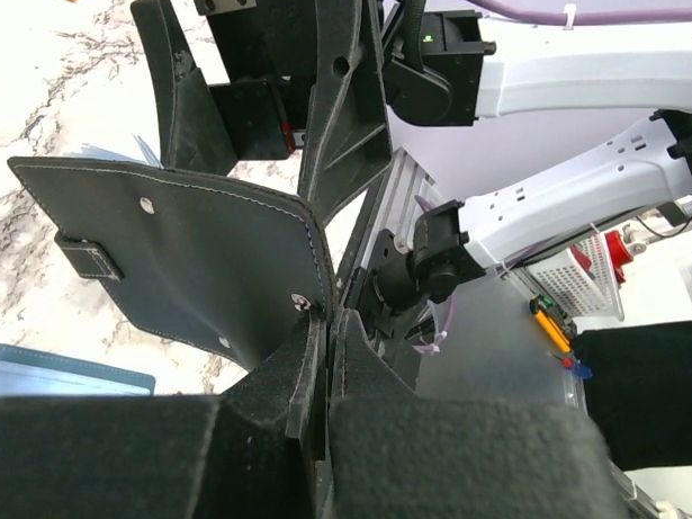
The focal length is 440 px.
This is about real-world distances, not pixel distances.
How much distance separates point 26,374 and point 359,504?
32.3cm

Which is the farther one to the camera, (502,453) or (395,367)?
(395,367)

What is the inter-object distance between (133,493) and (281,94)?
255mm

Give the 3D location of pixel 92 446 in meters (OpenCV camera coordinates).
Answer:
(-0.018, 0.013, 0.031)

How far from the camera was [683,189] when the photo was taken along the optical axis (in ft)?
1.145

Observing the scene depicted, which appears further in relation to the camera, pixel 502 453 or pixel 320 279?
pixel 320 279

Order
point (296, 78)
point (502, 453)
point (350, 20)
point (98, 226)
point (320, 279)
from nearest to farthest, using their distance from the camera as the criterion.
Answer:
point (502, 453) < point (320, 279) < point (98, 226) < point (350, 20) < point (296, 78)

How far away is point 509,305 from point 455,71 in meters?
0.597

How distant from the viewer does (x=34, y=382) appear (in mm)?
276

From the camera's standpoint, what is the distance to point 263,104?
0.840ft

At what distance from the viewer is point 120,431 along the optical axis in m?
0.032

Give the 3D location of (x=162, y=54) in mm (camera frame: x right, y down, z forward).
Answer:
(-96, -108, 232)

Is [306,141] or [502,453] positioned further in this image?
[306,141]

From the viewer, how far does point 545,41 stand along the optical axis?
0.294m

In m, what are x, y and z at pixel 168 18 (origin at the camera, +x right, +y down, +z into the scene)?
(-0.092, -0.124, 0.228)

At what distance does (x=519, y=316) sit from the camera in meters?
0.814

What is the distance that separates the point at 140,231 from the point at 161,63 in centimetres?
12.7

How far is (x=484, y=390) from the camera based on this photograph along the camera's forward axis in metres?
0.632

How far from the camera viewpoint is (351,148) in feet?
0.726

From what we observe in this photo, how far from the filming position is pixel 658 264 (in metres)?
2.412

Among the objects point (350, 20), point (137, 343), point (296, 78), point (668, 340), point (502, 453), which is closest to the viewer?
point (502, 453)

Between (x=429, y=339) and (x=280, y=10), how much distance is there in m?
0.464

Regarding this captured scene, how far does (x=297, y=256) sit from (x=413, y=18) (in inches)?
8.61
